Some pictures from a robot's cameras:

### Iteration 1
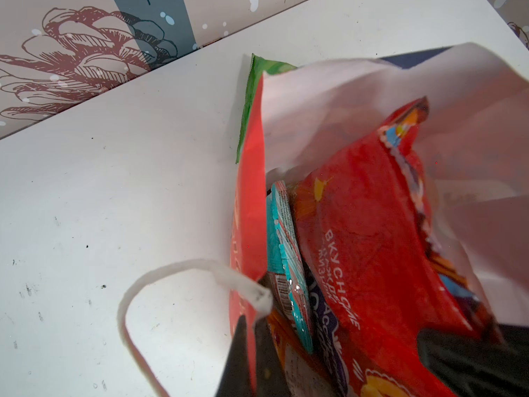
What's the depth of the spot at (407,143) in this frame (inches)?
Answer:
3.9 inches

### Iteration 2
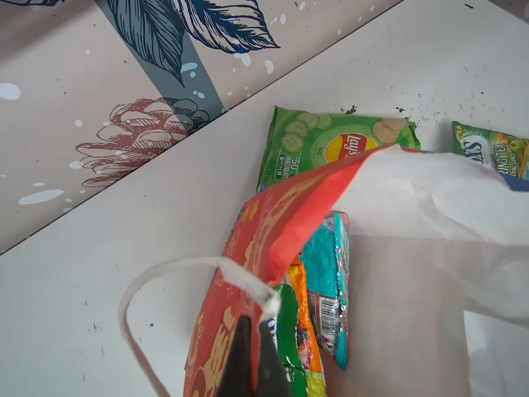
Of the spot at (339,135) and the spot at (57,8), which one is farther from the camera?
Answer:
the spot at (339,135)
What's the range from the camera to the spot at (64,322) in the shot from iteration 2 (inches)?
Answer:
14.8 inches
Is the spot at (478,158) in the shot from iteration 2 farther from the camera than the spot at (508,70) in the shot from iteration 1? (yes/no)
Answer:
yes
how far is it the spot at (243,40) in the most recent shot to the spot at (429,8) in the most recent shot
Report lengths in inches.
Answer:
14.8 inches
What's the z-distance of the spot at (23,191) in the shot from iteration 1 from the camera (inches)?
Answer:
12.6 inches
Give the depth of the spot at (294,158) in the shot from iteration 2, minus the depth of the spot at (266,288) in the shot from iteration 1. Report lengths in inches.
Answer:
11.4 inches
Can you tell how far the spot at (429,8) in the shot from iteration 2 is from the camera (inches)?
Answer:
18.5 inches
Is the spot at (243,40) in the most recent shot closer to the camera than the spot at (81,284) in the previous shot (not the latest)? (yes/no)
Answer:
no
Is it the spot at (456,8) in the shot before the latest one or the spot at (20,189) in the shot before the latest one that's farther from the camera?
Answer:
the spot at (456,8) in the shot before the latest one
